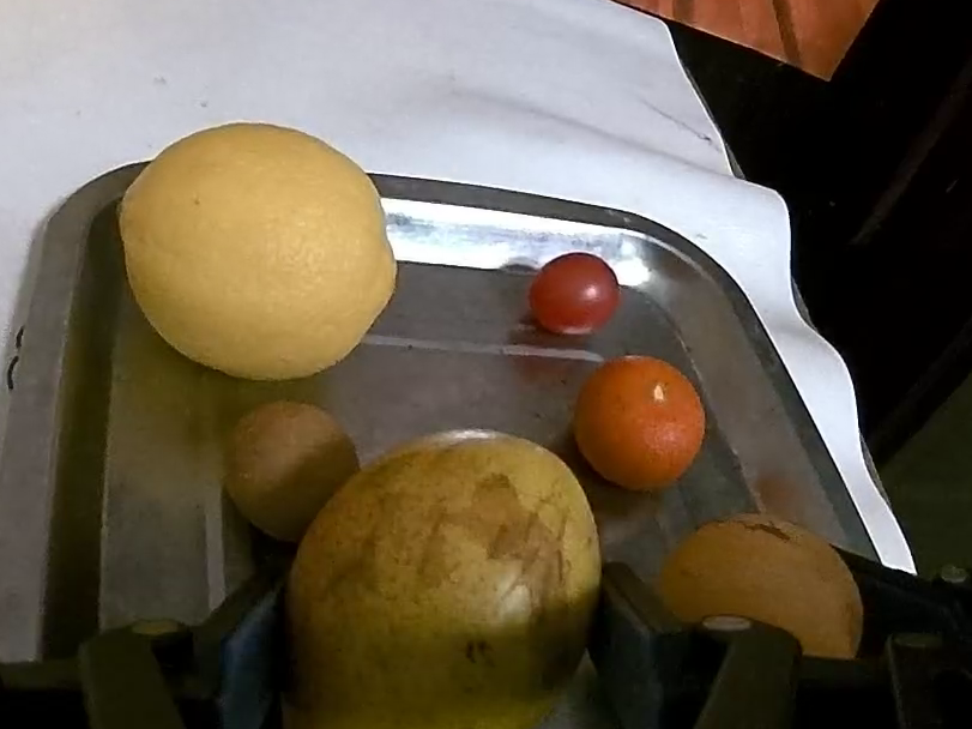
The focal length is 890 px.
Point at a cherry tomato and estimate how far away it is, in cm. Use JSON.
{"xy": [574, 295], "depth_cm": 24.5}
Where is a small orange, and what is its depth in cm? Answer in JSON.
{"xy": [641, 414], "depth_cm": 21.0}
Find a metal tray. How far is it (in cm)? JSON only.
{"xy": [115, 523], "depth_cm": 17.1}
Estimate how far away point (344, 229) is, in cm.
18.4
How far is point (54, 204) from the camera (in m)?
0.232
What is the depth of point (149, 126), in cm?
27.1
